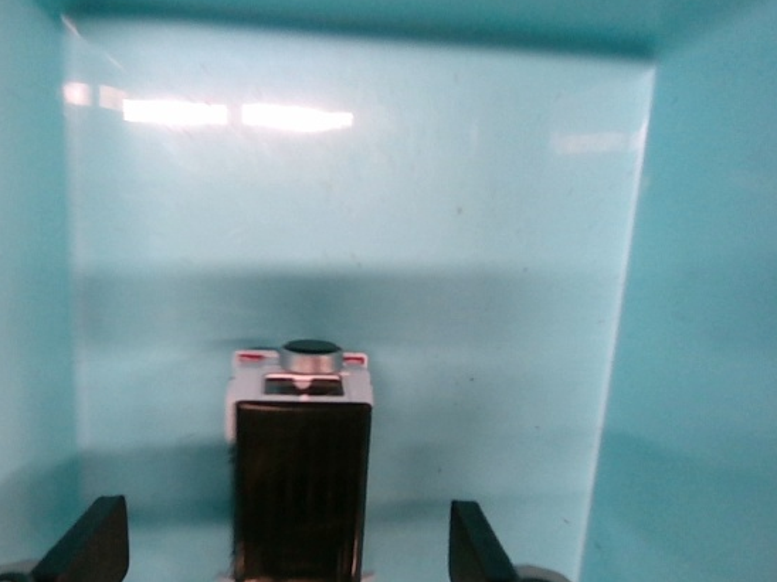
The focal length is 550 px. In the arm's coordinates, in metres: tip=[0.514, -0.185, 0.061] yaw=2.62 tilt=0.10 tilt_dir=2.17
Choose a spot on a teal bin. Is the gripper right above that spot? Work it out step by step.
Teal bin: pixel (501, 184)
Going straight down, the gripper lands at: (292, 503)
Gap right in the image ≈ 0.085 m
Gap up in the image ≈ 0.101 m
Image right, in the arm's axes = (cos(yaw), sin(yaw)) = (cos(2.62), sin(2.62)) = (-0.867, 0.498)
Image up, in the arm's axes = (-sin(yaw), cos(yaw)) = (-0.498, -0.867)
Move = gap right * image right + gap up * image up = 0.085 * (-0.867, 0.498) + 0.101 * (-0.498, -0.867) = (-0.124, -0.045) m
Goal = tip + move = (0.514, -0.185) + (-0.124, -0.045) = (0.390, -0.230) m
Length of the move = sqrt((-0.124)^2 + (-0.045)^2) = 0.132 m
Lined up (within 0.02 m)? 0.132 >= 0.02, so no
